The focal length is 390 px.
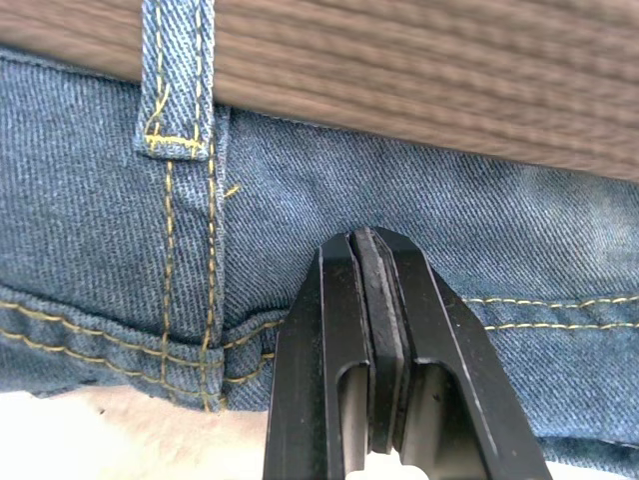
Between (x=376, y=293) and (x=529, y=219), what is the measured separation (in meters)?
0.047

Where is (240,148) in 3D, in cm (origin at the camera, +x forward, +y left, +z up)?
(8.1, 1.6, 1.8)

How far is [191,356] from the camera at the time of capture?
8.1cm

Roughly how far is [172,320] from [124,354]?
1.2 centimetres

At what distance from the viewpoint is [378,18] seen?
0.228 feet

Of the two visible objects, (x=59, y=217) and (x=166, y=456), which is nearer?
(x=59, y=217)

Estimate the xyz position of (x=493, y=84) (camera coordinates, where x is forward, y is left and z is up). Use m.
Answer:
(0.074, -0.034, 0.029)

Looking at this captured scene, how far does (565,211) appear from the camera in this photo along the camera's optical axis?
9.1 centimetres

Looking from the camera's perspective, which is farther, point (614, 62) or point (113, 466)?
point (113, 466)

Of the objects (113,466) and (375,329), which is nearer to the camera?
(375,329)

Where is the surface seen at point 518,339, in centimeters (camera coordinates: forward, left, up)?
(8.9, -4.6, -2.3)

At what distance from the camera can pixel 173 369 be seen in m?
0.081

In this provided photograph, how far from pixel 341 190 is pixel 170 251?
0.040 m

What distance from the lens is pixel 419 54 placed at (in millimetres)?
73

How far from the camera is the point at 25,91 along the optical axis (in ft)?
0.244

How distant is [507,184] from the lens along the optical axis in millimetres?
89

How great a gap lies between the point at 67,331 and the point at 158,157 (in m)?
0.040

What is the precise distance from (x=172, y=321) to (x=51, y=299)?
2.5 cm

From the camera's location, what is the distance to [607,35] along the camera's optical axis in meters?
0.072

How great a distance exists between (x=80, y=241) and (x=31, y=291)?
0.048 feet

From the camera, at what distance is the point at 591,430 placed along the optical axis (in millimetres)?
85
